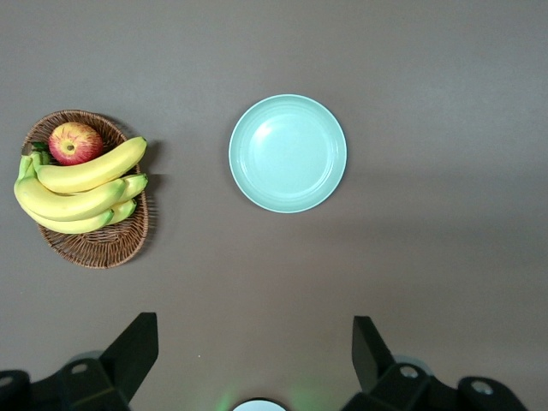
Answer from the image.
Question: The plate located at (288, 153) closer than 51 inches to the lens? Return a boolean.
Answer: true

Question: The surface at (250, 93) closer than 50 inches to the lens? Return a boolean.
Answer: true

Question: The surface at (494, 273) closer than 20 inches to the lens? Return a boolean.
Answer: false

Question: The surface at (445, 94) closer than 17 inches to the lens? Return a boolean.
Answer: false

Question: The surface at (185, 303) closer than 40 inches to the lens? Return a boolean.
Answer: true

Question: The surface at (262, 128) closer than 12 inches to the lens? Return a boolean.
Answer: false

